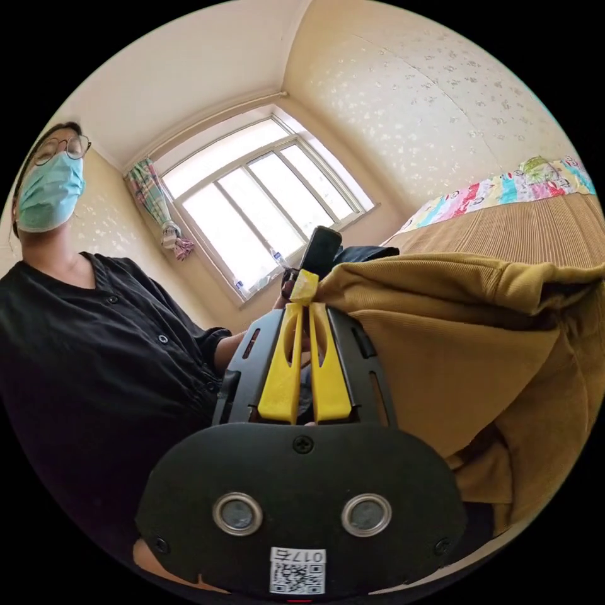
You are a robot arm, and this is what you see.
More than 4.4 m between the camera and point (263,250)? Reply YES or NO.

NO

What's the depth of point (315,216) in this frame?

1.96 m

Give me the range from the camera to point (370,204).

1.87 m

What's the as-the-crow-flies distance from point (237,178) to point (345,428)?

2.48 m

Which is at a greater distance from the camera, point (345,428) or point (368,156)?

Point (368,156)

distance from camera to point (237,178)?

1.73 m

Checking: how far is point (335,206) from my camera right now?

2.01 m

